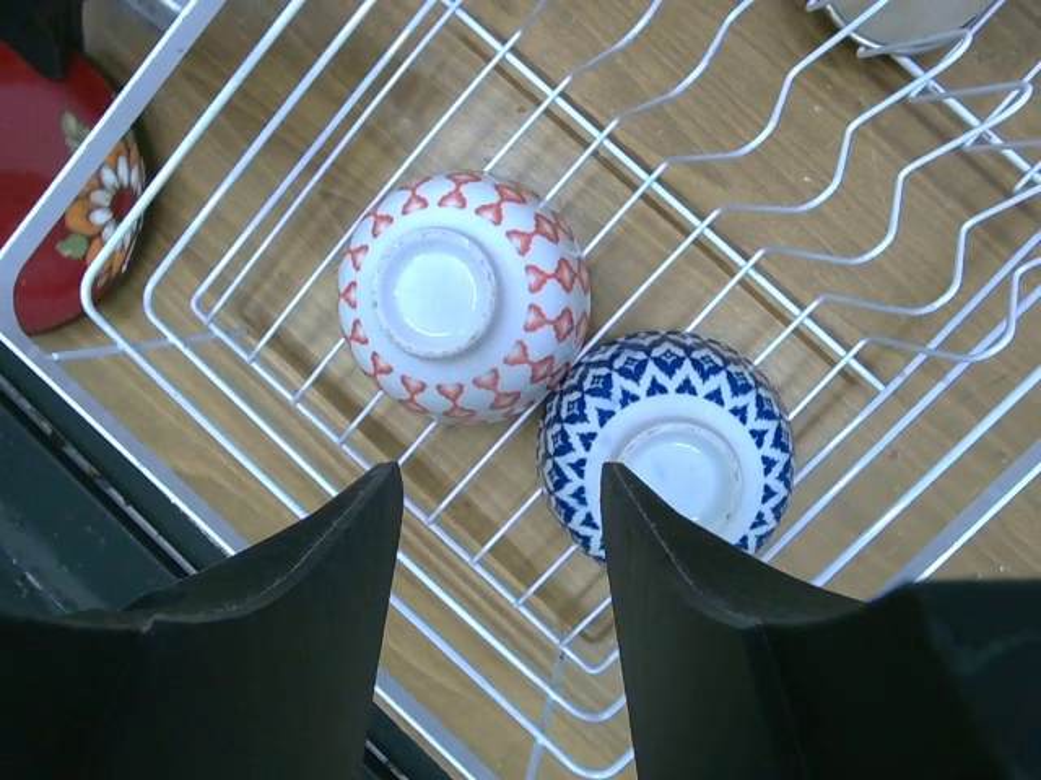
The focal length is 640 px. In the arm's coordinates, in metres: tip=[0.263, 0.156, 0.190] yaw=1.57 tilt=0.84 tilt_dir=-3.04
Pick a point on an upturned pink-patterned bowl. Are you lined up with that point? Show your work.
Upturned pink-patterned bowl: at (464, 293)
Going straight down, the gripper lands at: (543, 427)
Offset right in the image ≈ -0.026 m
Offset up in the image ≈ 0.054 m
Image right, in the arm's axes = (cos(yaw), sin(yaw)) = (cos(1.57), sin(1.57)) = (0.001, 1.000)
Image up, in the arm's axes = (-sin(yaw), cos(yaw)) = (-1.000, 0.001)
Move = offset right × image right + offset up × image up = -0.026 × (0.001, 1.000) + 0.054 × (-1.000, 0.001) = (-0.054, -0.026) m
Goal = tip + move = (0.263, 0.156) + (-0.054, -0.026) = (0.209, 0.130) m
Length of the move = √((-0.054)² + (-0.026)²) = 0.060 m
Lined up (within 0.02 m)? 0.060 ≥ 0.02, so no
